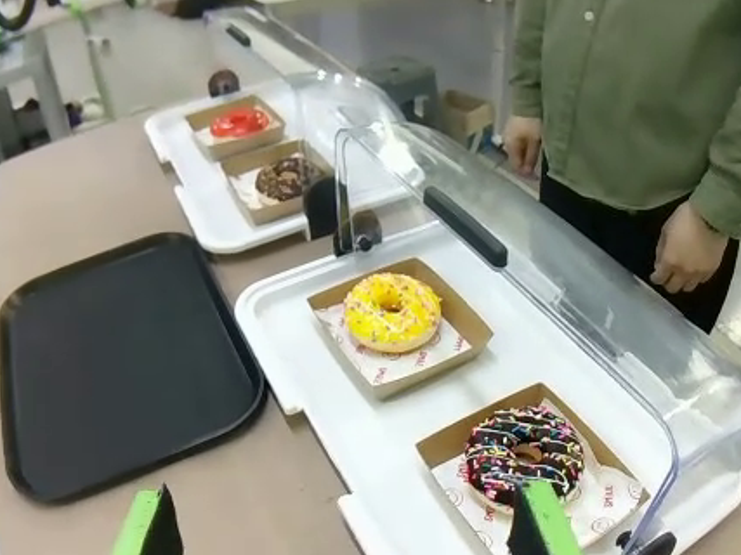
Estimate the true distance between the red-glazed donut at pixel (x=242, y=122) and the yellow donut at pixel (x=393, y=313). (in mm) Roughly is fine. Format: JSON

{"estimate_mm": 491}

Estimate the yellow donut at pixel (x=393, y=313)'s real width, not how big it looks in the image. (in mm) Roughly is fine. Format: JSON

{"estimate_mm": 89}

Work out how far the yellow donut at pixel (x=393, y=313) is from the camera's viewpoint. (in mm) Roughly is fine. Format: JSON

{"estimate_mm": 615}

